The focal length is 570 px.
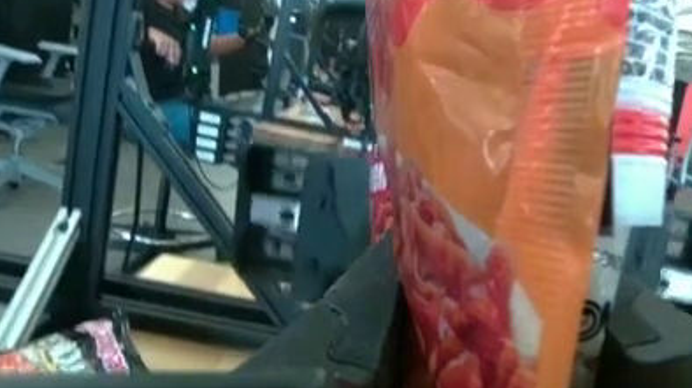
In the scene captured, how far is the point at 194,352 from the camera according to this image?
55.4cm

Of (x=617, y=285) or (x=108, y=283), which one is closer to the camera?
(x=617, y=285)

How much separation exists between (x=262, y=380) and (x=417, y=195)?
4.6 centimetres

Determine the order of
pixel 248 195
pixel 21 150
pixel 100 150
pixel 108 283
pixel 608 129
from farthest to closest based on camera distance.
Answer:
pixel 21 150, pixel 108 283, pixel 100 150, pixel 248 195, pixel 608 129

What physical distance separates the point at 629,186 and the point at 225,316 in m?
0.568

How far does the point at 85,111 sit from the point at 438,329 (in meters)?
0.523

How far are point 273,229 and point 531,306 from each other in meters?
0.163

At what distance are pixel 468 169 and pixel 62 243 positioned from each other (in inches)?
21.08

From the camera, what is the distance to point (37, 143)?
126.31 inches

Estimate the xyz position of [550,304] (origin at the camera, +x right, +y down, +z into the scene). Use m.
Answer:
(0.023, 0.012, 0.062)

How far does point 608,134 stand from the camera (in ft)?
0.197

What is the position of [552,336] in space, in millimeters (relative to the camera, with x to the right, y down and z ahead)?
(23, 16, 62)

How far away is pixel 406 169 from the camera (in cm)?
8.0

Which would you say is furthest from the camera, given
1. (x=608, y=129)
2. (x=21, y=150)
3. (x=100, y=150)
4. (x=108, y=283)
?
(x=21, y=150)

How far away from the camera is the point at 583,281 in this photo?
0.197ft

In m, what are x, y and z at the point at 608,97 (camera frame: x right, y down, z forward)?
(0.029, -0.010, 0.060)

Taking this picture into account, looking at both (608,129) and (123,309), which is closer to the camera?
(608,129)

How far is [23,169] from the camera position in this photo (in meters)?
3.065

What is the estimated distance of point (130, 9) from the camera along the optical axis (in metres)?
0.504

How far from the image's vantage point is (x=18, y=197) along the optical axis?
9.927ft

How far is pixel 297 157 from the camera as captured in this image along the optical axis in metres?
0.215

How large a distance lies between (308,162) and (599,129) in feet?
0.519

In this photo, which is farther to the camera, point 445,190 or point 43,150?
point 43,150
